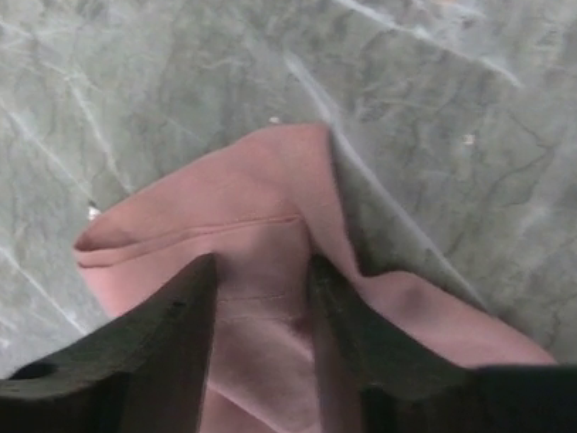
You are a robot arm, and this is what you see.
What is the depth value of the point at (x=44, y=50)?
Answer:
0.144 m
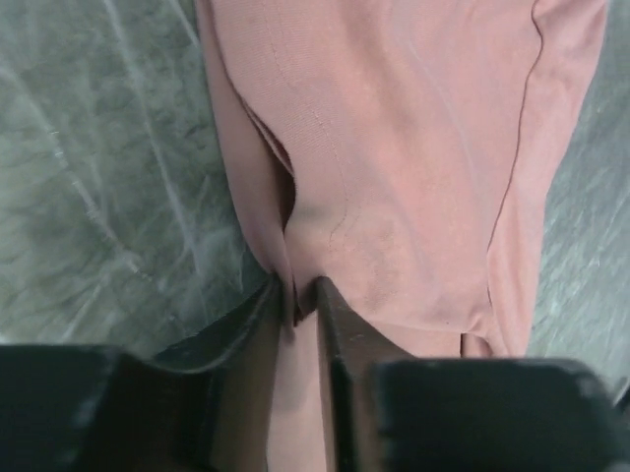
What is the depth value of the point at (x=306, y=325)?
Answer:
0.156 m
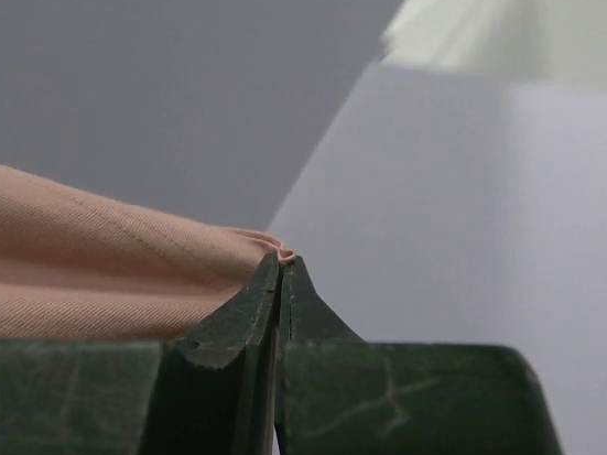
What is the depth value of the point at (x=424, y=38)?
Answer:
0.738 m
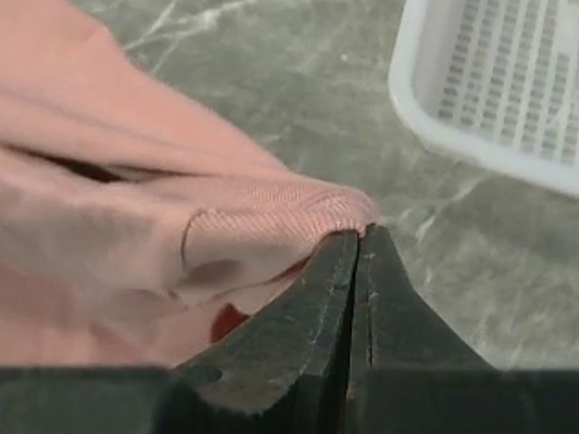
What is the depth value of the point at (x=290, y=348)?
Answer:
0.086 m
